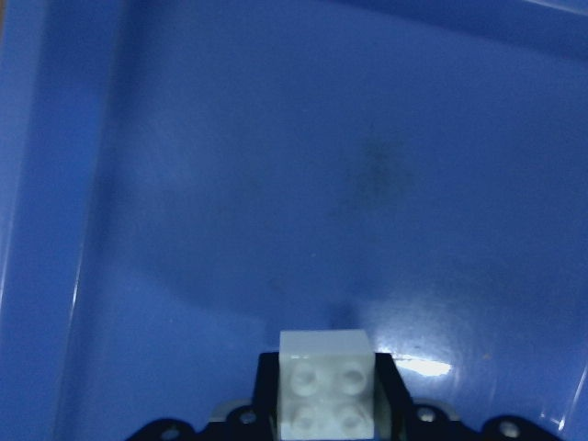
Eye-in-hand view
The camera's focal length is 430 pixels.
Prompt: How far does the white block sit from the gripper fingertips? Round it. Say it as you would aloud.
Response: Two centimetres

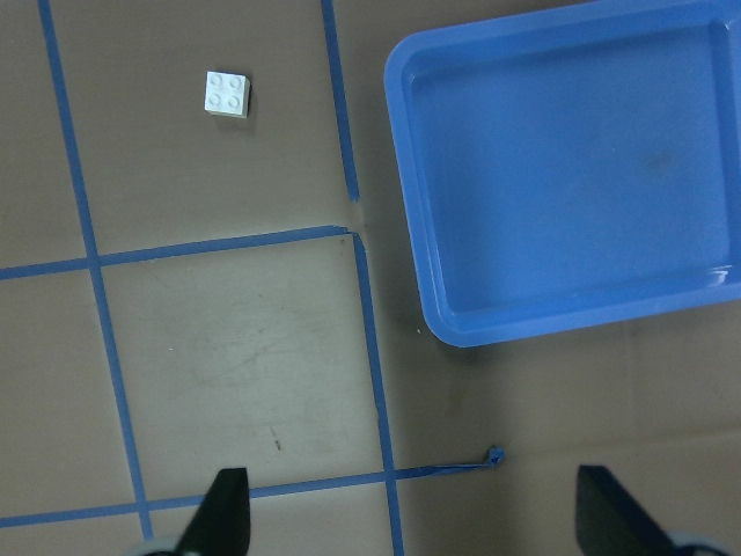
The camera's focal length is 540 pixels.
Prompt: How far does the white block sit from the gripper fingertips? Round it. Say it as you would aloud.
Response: Thirty-nine centimetres

